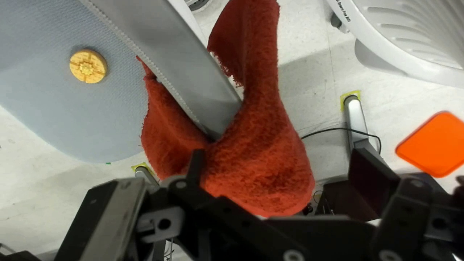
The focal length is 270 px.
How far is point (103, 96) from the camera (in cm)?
63.8
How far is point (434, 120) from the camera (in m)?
1.258
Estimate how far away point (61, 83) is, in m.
0.618
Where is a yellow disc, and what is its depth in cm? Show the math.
Pixel: (87, 62)
Edge pixels: (80, 80), (95, 51)
Size in pixels = sqrt((95 - 80)^2 + (80 - 51)^2) = 33 px
Actual size: about 7.5 cm
Depth = focal length * actual size / size in pixels = 270 * 7.5 / 33 = 61.4 cm
